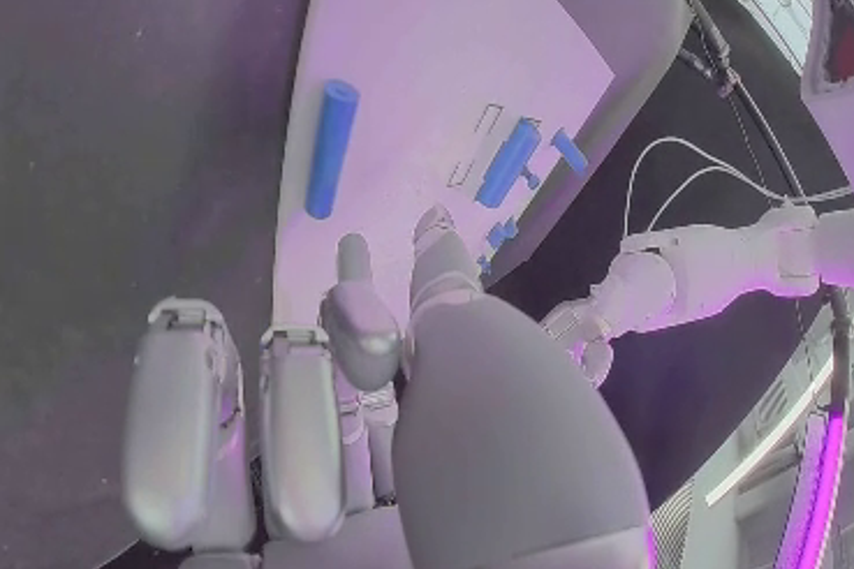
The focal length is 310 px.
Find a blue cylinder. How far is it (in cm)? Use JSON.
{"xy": [341, 100], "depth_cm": 10.1}
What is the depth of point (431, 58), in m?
0.131
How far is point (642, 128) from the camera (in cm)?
58.5
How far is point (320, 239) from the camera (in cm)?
17.3
